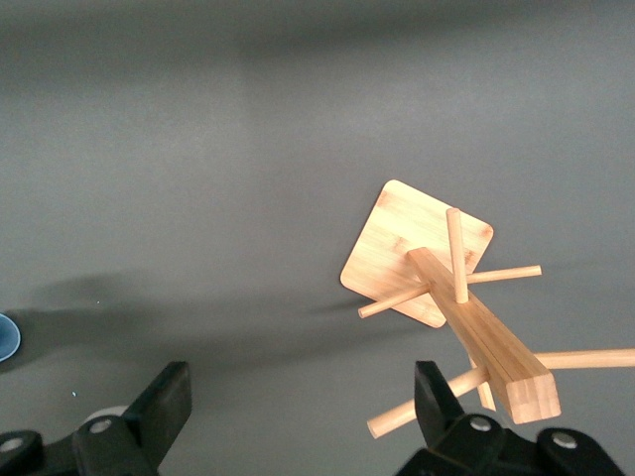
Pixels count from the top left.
Prompt: Depth comparison between the spot at pixel 472,82 and the spot at pixel 363,409: which is farther? Reply in plain English.
Response: Between the spot at pixel 472,82 and the spot at pixel 363,409, the one lying at greater depth is the spot at pixel 363,409.

Prompt: Please verify whether the lens is less than 20 cm from the spot at pixel 244,17.
Response: No.

Prompt: What's the z-distance of the spot at pixel 321,254 from the camera? Reply in plain English.
Response: Along the camera's viewing axis, the spot at pixel 321,254 is 53.5 cm out.

Prompt: depth of the spot at pixel 163,162
Reply in plain English.
Response: From the viewpoint of this photo, the spot at pixel 163,162 is 52.6 cm away.

Prompt: What's the z-distance of the spot at pixel 536,117 from the camera? Reply in plain English.
Response: From where the picture was taken, the spot at pixel 536,117 is about 48.7 cm away.

Prompt: Range to the spot at pixel 355,381? Reply in plain English.
Response: The distance between the lens and the spot at pixel 355,381 is 56.5 cm.

